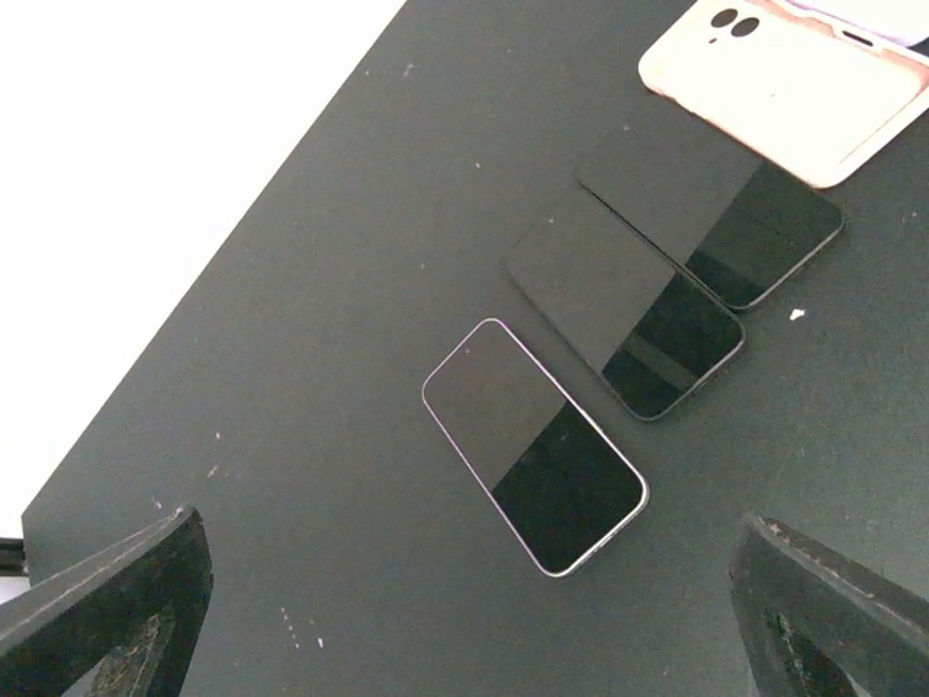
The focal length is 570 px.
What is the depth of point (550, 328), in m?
0.345
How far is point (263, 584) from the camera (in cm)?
39.7
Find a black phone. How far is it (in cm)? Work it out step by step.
Position in the image: (559, 482)
Edges: (481, 485), (576, 404)
Size in the image = sqrt((576 - 481)^2 + (485 - 404)^2) = 125 px
True size: about 7.3 cm
Distance = focal length * true size / size in the image = 570 * 7.3 / 125 = 33.3 cm
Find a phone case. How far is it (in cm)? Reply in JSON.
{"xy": [810, 90], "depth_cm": 30.3}
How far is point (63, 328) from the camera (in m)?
0.542
